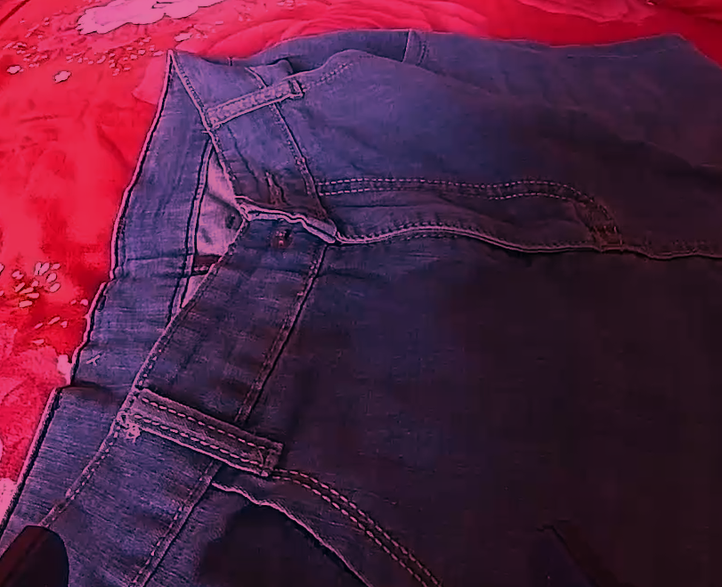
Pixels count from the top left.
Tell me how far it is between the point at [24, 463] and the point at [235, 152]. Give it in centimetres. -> 18.4
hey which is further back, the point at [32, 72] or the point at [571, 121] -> point at [32, 72]
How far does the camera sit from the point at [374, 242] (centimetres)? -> 22.6
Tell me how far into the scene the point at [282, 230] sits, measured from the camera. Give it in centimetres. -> 23.2
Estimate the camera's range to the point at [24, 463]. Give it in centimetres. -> 15.7
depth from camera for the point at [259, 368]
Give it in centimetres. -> 17.9
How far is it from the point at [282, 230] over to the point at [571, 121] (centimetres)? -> 16.1
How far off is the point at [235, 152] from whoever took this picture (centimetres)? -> 27.5
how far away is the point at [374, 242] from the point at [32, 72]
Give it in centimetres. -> 35.0
